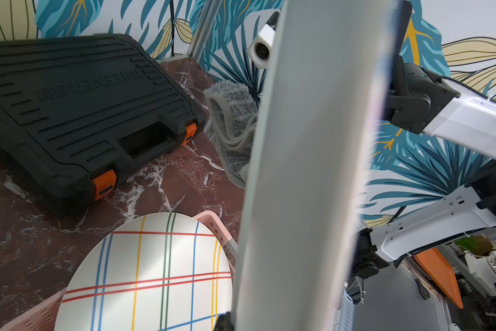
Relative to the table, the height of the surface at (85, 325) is 6.8 cm.
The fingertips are 30.7 cm off the table.
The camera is 40.0 cm above the table.
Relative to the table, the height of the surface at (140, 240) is 8.9 cm.
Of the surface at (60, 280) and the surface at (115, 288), the surface at (60, 280) is lower.
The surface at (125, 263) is 8.1 cm above the table.
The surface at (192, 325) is 2.4 cm above the table.
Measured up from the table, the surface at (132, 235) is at 9.5 cm.
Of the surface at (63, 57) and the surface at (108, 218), the surface at (63, 57) is higher.
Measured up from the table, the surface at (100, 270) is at 8.7 cm.
